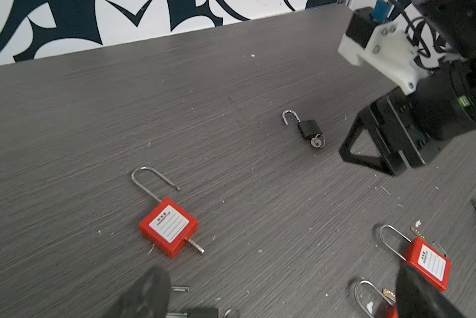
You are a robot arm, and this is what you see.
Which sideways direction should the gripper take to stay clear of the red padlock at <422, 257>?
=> left
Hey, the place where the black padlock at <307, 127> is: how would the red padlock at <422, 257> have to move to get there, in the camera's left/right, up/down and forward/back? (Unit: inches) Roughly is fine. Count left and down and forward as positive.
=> (+5, -6, +4)
